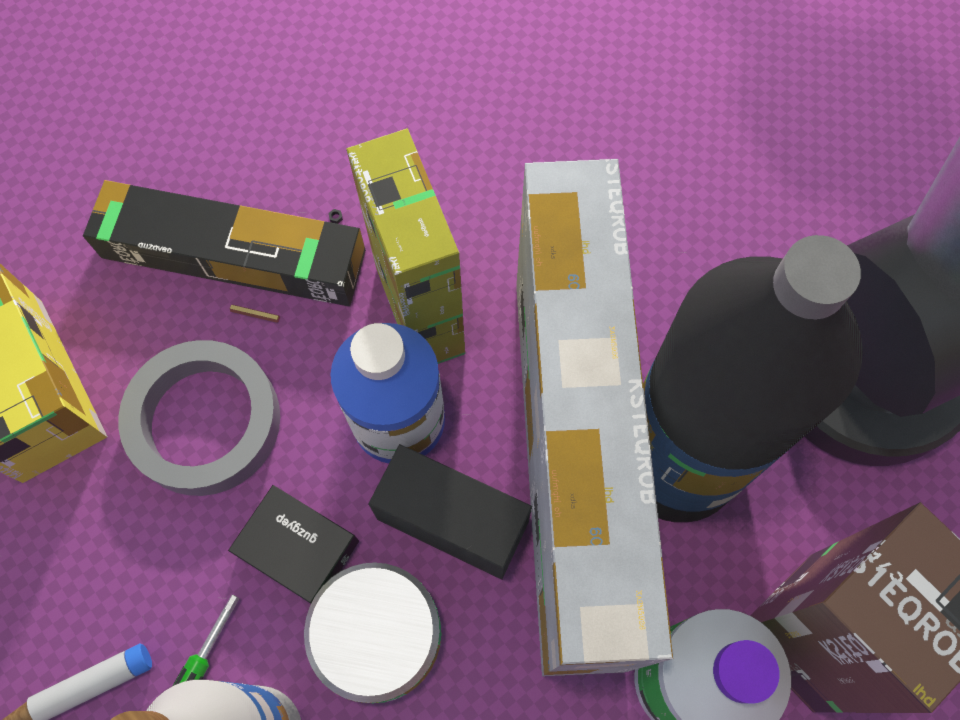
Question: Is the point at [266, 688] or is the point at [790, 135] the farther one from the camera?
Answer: the point at [790, 135]

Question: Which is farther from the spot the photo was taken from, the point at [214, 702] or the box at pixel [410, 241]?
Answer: the box at pixel [410, 241]

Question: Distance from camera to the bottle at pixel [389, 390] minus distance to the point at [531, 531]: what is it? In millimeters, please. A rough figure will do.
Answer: -91 millimetres

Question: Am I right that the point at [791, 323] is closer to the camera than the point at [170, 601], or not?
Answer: yep

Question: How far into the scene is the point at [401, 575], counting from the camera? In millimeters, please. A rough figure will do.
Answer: 616 millimetres

